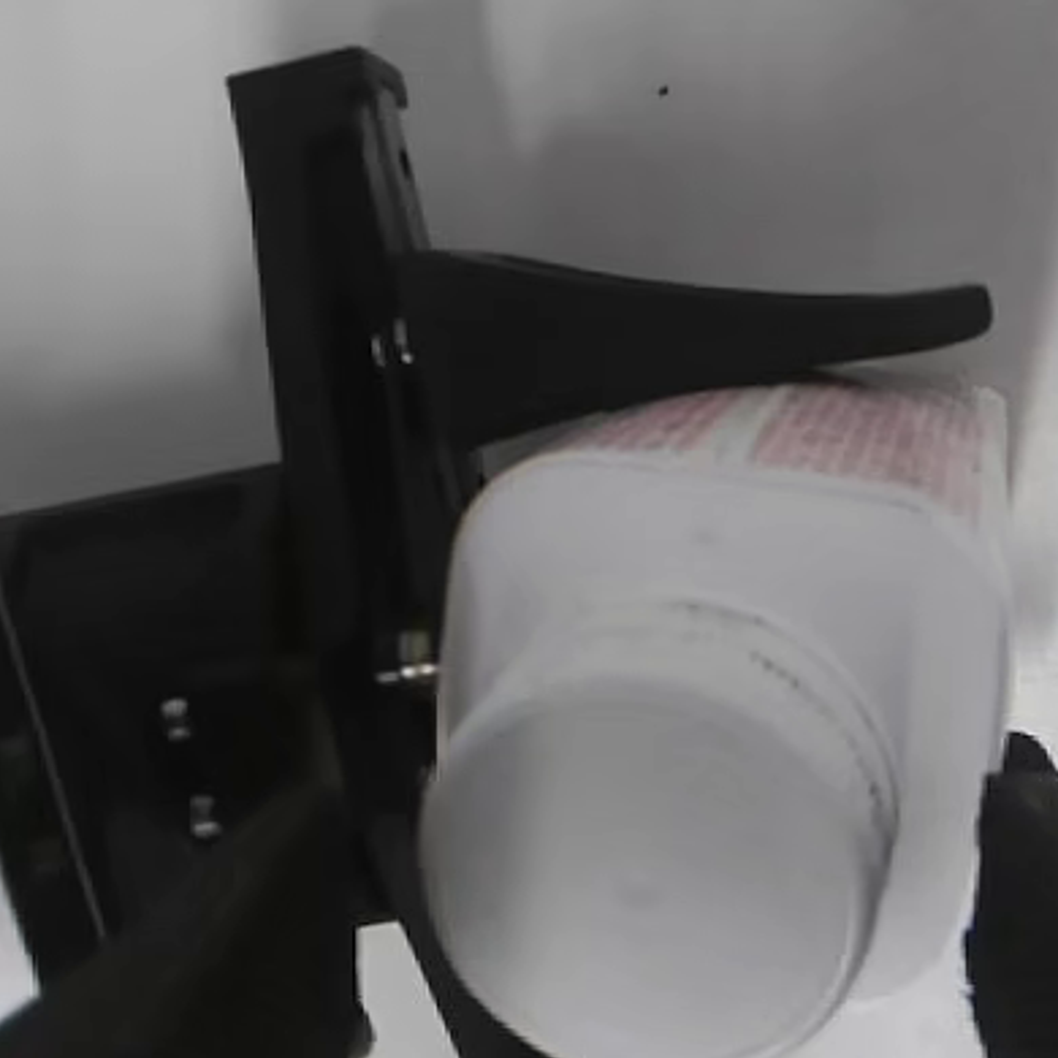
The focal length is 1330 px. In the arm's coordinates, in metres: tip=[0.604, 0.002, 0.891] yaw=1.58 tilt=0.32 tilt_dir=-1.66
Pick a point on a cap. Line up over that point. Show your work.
Cap: at (660, 869)
Spot straight below the gripper: (666, 879)
Error right in the picture ≈ 0.003 m
Error up in the picture ≈ 0.011 m
Picture right, in the arm's axes = (cos(yaw), sin(yaw)) = (cos(1.58), sin(1.58)) = (-0.009, 1.000)
Picture up, in the arm's axes = (-sin(yaw), cos(yaw)) = (-1.000, -0.009)
Move = error right × picture right + error up × picture up = 0.003 × (-0.009, 1.000) + 0.011 × (-1.000, -0.009) = (-0.011, 0.003) m
Goal = tip + move = (0.604, 0.002) + (-0.011, 0.003) = (0.593, 0.005) m
Length of the move = √((-0.011)² + 0.003²) = 0.011 m
Lined up before moving (within 0.02 m)? 0.011 < 0.02, so yes
